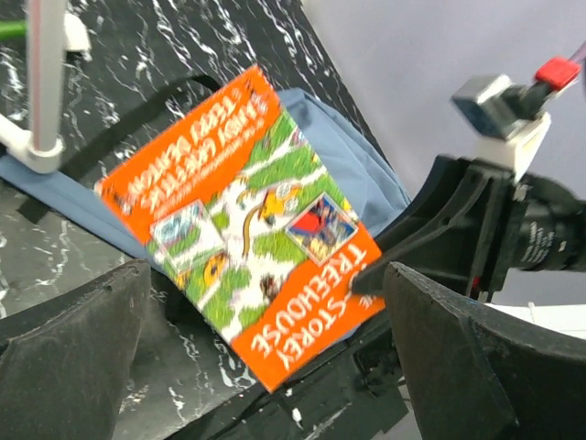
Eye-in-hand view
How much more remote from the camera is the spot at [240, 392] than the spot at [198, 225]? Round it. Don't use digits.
Twenty-one centimetres.

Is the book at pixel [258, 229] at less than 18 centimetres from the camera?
No.

